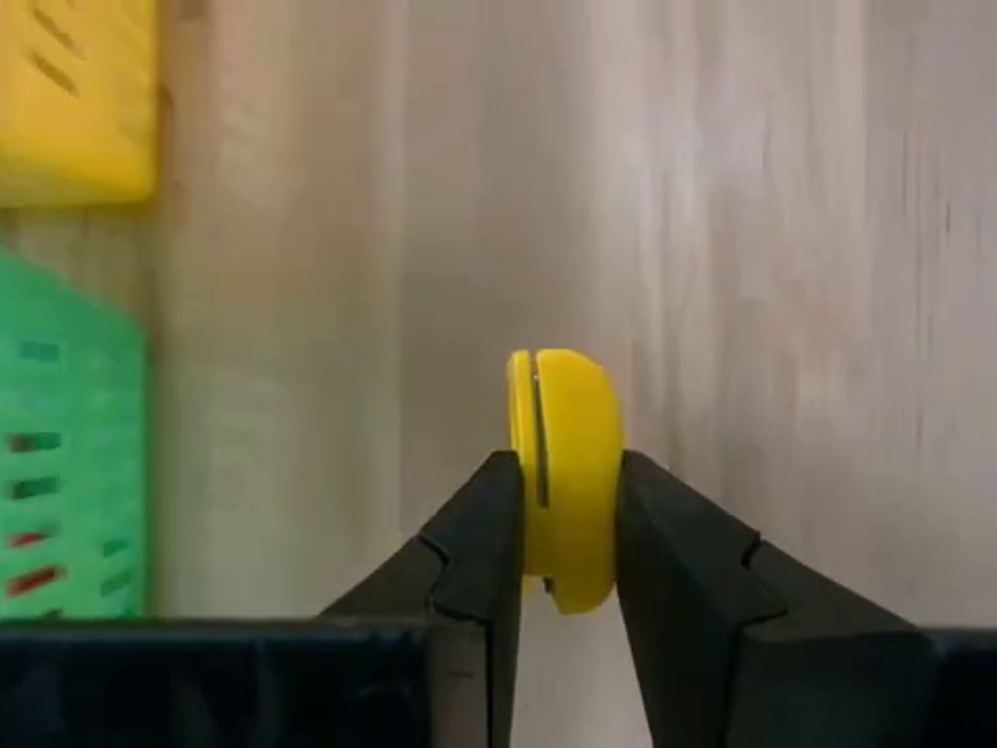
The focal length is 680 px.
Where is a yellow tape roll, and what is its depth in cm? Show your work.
Location: (563, 468)
Edges: (563, 349), (572, 612)
Size in the image = √((572 - 563)² + (612 - 349)²) = 263 px
Actual size ≈ 4.0 cm
Depth = focal length × actual size / size in the image = 680 × 4.0 / 263 = 10.3 cm
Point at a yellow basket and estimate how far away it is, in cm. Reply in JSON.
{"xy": [57, 94], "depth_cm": 10.6}
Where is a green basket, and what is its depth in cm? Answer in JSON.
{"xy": [28, 418], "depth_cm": 10.2}
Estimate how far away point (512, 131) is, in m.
0.138
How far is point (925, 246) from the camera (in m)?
0.128
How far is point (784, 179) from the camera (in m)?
0.131
